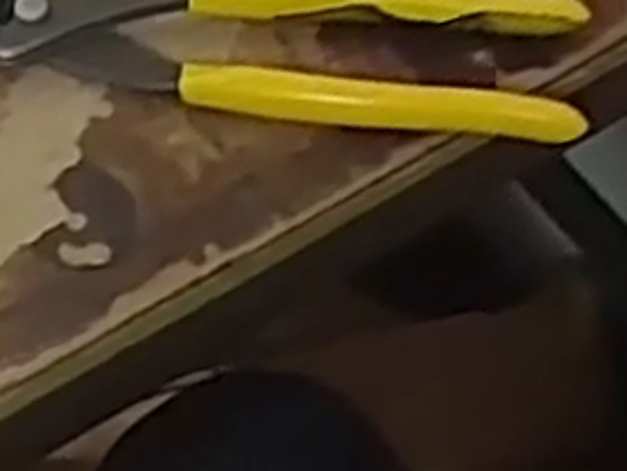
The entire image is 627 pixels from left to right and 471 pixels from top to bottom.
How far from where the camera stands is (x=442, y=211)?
109.9 cm

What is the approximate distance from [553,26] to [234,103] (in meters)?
0.09

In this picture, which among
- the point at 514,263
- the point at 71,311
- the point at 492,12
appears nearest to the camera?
the point at 71,311

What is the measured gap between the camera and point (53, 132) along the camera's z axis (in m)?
0.42

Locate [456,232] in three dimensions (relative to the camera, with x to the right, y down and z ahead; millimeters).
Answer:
(100, -2, 1094)

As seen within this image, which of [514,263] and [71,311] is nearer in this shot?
[71,311]

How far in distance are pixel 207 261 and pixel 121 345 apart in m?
0.03

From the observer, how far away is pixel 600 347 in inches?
40.91

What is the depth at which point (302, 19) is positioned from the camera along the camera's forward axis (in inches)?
17.15

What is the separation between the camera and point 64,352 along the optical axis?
0.38 m

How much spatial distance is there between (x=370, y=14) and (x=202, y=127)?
5.8cm

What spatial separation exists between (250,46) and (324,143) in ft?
0.13

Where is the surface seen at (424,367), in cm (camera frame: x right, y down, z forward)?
(8.0, 9.7, 112.7)

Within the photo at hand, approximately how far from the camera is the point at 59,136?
417 mm

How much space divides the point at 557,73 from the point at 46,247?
5.95 inches

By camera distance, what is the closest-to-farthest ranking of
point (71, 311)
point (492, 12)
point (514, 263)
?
point (71, 311) → point (492, 12) → point (514, 263)

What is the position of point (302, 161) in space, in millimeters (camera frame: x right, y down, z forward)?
(-3, -20, 414)

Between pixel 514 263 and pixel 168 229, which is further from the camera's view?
pixel 514 263

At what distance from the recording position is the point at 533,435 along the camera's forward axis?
1.08 m

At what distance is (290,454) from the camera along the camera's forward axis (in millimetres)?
431

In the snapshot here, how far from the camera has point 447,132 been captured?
41.9cm

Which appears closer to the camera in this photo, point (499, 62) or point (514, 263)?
point (499, 62)

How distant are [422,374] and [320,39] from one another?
0.71 meters
